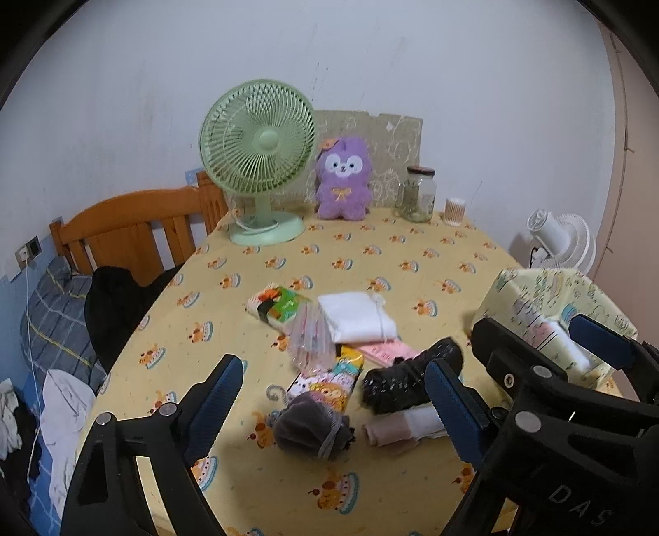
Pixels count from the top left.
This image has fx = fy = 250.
Please determine whether the surface at (404, 180) is closer to the camera than the surface at (307, 350). True or false?

False

Depth to the surface at (444, 315), please. I need it in mm.

327

So how far away from us is the surface at (366, 231) in this picture, in mm?

560

